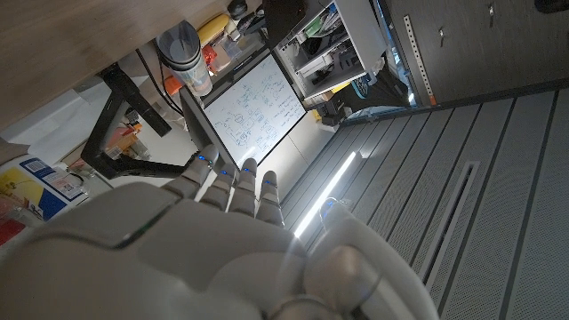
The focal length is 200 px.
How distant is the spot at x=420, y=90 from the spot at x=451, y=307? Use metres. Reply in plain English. Somewhere around 1.92 m.
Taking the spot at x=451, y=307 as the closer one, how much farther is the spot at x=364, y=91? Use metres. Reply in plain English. Around 1.13 m, I think.
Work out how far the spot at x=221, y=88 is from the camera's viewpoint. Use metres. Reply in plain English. The camera is 1.93 m from the spot at x=221, y=88.
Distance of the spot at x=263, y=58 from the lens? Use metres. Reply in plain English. Approximately 2.14 m.
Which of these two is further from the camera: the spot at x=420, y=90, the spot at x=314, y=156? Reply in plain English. The spot at x=314, y=156 is farther.
